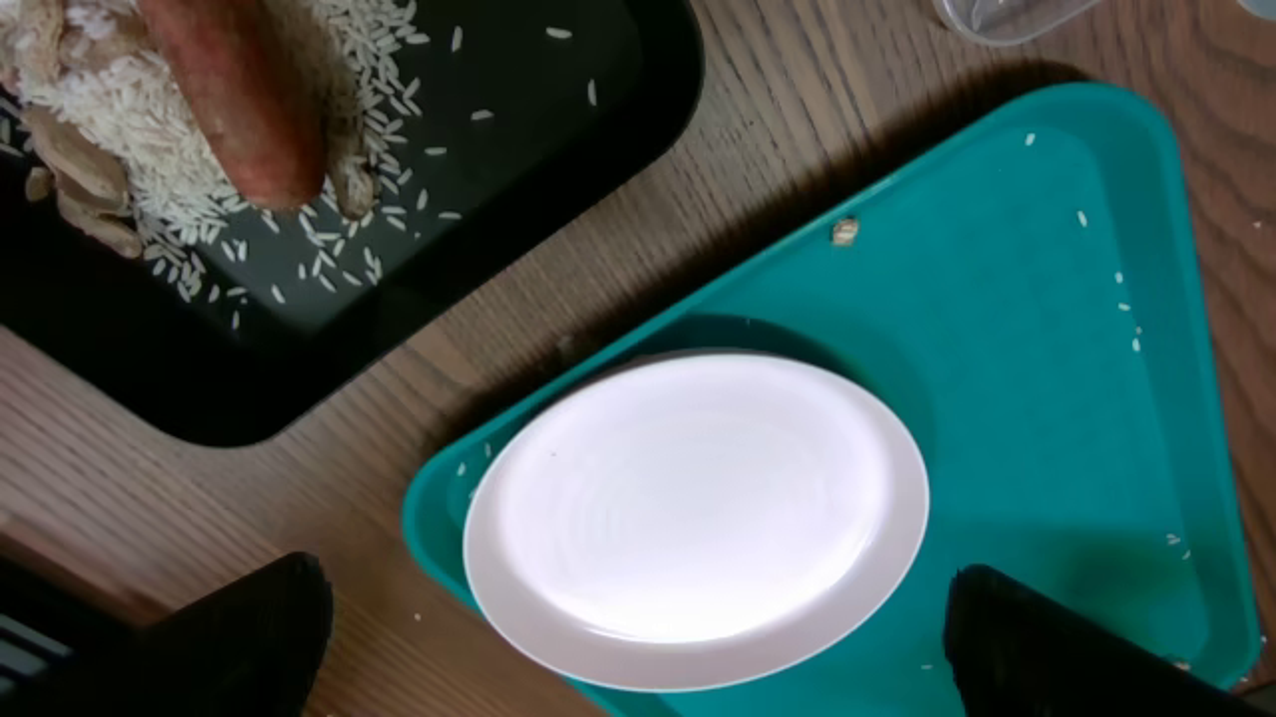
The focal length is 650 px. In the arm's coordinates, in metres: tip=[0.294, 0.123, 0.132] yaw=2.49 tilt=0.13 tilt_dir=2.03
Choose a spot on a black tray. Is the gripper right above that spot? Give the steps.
Black tray: pixel (214, 381)
Spot straight below the gripper: (588, 254)
Error right in the picture ≈ -0.121 m
Error up in the picture ≈ -0.032 m
Picture right, in the arm's axes = (cos(yaw), sin(yaw)) = (cos(2.49), sin(2.49)) = (-0.795, 0.606)
Picture up, in the arm's axes = (-sin(yaw), cos(yaw)) = (-0.606, -0.795)
Move = error right × picture right + error up × picture up = -0.121 × (-0.795, 0.606) + (-0.032) × (-0.606, -0.795) = (0.116, -0.048) m
Target = tip + move = (0.294, 0.123) + (0.116, -0.048) = (0.410, 0.075) m
Length of the move = √(0.116² + (-0.048)²) = 0.126 m
Lined up (within 0.02 m)? 0.126 ≥ 0.02, so no
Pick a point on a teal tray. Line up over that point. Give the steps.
Teal tray: pixel (963, 311)
Spot straight below the gripper: (588, 254)
Error right in the picture ≈ 0.139 m
Error up in the picture ≈ -0.026 m
Picture right, in the arm's axes = (cos(yaw), sin(yaw)) = (cos(2.49), sin(2.49)) = (-0.795, 0.606)
Picture up, in the arm's axes = (-sin(yaw), cos(yaw)) = (-0.606, -0.795)
Move = error right × picture right + error up × picture up = 0.139 × (-0.795, 0.606) + (-0.026) × (-0.606, -0.795) = (-0.095, 0.105) m
Target = tip + move = (0.294, 0.123) + (-0.095, 0.105) = (0.199, 0.228) m
Length of the move = √((-0.095)² + 0.105²) = 0.142 m
Lined up already (within 0.02 m)? 0.142 ≥ 0.02, so no
